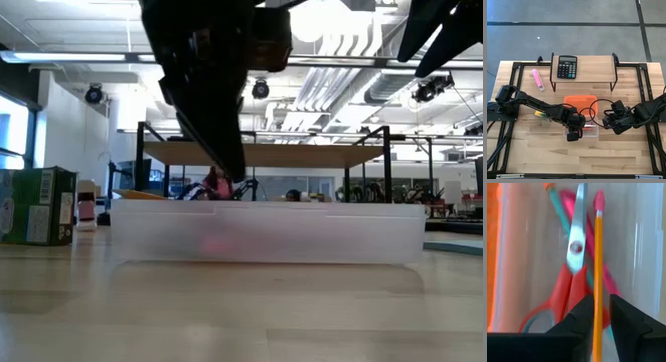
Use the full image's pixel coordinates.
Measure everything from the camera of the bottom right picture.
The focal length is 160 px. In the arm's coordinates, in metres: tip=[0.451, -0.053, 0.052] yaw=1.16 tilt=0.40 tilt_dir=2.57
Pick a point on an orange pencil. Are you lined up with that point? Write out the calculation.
Orange pencil: pixel (598, 277)
Spot straight below the gripper: (595, 294)
Error right in the picture ≈ -0.002 m
Error up in the picture ≈ 0.017 m
Picture right, in the arm's axes = (cos(yaw), sin(yaw)) = (cos(1.16), sin(1.16)) = (0.399, 0.917)
Picture up, in the arm's axes = (-sin(yaw), cos(yaw)) = (-0.917, 0.399)
Move = error right × picture right + error up × picture up = -0.002 × (0.399, 0.917) + 0.017 × (-0.917, 0.399) = (-0.016, 0.005) m
Target = tip + move = (0.451, -0.053) + (-0.016, 0.005) = (0.435, -0.048) m
Length of the move = √((-0.016)² + 0.005²) = 0.017 m
Lined up (within 0.02 m)? 0.017 < 0.02, so yes
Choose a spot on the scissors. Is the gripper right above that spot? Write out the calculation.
Scissors: pixel (571, 272)
Spot straight below the gripper: (595, 294)
Error right in the picture ≈ -0.023 m
Error up in the picture ≈ 0.021 m
Picture right, in the arm's axes = (cos(yaw), sin(yaw)) = (cos(1.16), sin(1.16)) = (0.399, 0.917)
Picture up, in the arm's axes = (-sin(yaw), cos(yaw)) = (-0.917, 0.399)
Move = error right × picture right + error up × picture up = -0.023 × (0.399, 0.917) + 0.021 × (-0.917, 0.399) = (-0.028, -0.013) m
Target = tip + move = (0.451, -0.053) + (-0.028, -0.013) = (0.423, -0.066) m
Length of the move = √((-0.028)² + (-0.013)²) = 0.031 m
Lined up (within 0.02 m)? 0.031 ≥ 0.02, so no
